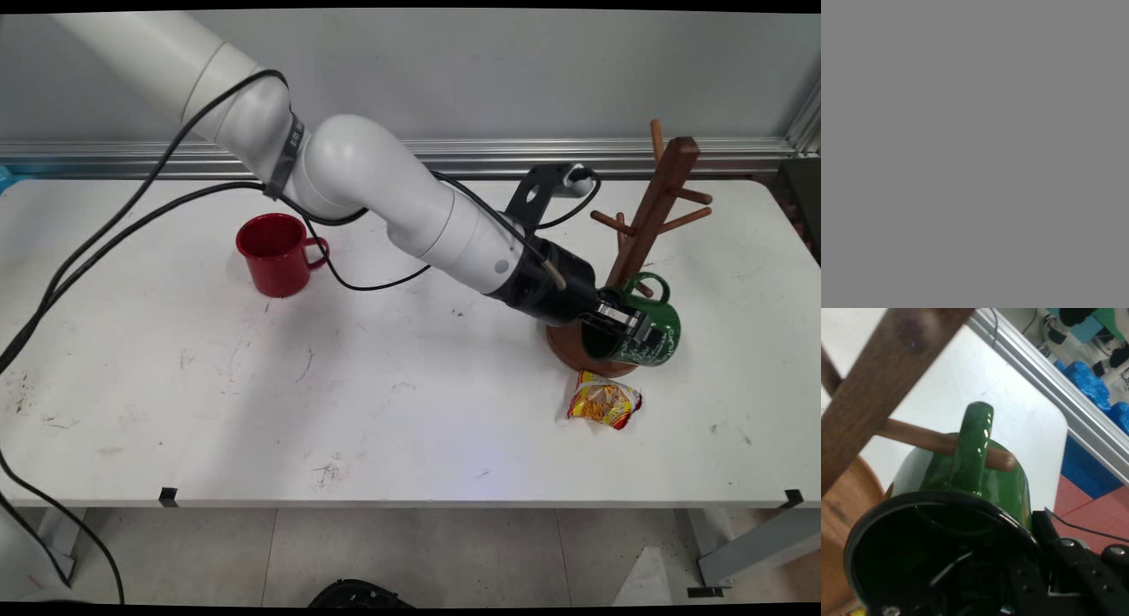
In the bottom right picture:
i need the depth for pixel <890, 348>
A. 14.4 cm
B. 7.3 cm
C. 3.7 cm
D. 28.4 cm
A.
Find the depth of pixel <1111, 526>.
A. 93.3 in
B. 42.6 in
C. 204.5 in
B.
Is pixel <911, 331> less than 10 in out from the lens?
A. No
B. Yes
B.
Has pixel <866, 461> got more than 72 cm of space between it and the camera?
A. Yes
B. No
B.
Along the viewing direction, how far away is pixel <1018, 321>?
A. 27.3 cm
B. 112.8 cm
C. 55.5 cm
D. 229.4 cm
D.
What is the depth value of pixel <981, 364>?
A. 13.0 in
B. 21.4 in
B.
